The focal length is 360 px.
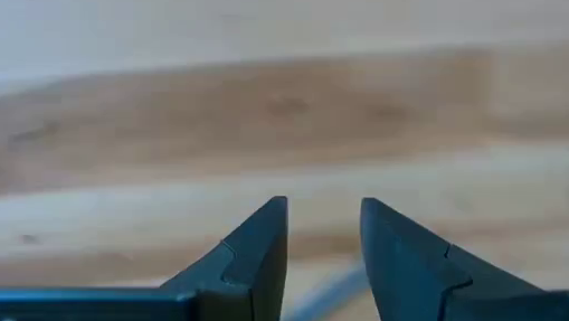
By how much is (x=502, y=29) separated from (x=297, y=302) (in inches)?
5.34

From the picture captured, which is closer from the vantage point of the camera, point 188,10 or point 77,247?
point 188,10

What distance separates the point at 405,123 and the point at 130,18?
4.10 inches

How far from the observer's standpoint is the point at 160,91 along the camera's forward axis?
0.422 feet

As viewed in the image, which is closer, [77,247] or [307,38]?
[307,38]

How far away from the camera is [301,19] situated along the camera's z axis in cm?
12.3

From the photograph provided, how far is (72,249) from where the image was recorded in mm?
146

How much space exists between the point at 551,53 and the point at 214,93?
12.6 centimetres

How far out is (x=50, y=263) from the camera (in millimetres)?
147

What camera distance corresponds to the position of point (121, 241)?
14.6 centimetres

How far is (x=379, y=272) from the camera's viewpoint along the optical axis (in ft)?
0.291

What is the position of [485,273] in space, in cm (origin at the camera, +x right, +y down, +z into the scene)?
(3.6, 2.0, 6.3)

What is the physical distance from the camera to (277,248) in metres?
0.080

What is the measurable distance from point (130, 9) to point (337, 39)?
7.0 cm

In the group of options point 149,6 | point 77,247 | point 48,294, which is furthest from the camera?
point 77,247

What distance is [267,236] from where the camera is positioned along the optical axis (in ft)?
0.254

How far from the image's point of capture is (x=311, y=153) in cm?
13.9

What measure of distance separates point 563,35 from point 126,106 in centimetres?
16.2

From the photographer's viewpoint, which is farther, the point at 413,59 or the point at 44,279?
the point at 44,279

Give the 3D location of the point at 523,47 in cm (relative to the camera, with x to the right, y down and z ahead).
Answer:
(8.9, -4.2, 13.0)

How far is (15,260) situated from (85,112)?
0.226 feet

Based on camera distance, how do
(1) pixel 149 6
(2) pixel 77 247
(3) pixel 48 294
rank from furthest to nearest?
(2) pixel 77 247 > (1) pixel 149 6 > (3) pixel 48 294

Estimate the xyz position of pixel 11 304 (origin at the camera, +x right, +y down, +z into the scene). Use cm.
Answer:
(-2.6, 1.4, 3.5)
